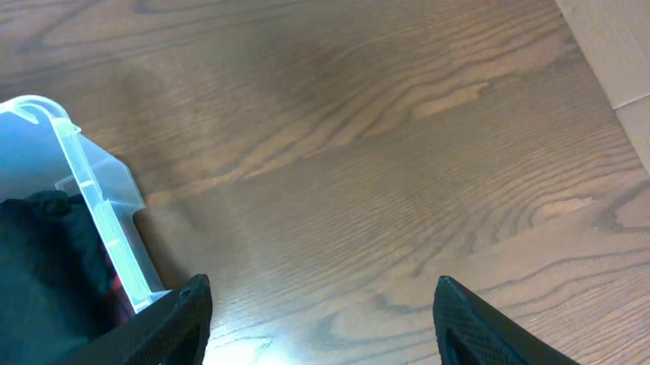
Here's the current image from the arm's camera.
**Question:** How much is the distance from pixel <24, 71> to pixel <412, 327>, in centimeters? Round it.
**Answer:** 55 cm

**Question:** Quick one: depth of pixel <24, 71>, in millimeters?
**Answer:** Pixel <24, 71> sits about 395 mm away.

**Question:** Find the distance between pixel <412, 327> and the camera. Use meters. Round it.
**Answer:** The camera is 0.38 m from pixel <412, 327>.

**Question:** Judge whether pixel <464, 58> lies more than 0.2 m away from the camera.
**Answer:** yes

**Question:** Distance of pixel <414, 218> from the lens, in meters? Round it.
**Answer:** I'd say 0.40 m.

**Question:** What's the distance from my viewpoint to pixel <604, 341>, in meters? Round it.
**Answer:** 0.40 m or so.

